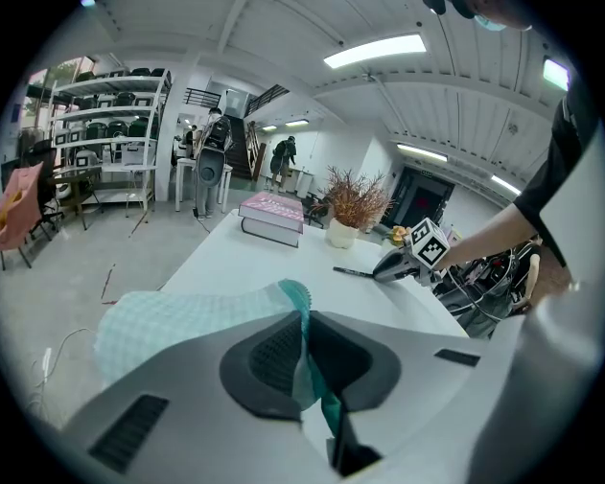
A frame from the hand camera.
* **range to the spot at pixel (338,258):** 415 millimetres
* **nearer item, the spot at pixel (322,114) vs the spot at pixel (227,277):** the spot at pixel (227,277)
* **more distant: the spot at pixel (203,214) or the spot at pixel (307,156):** the spot at pixel (307,156)
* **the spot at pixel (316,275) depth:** 311 millimetres
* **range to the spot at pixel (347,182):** 397 millimetres
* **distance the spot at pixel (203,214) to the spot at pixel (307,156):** 3424 millimetres
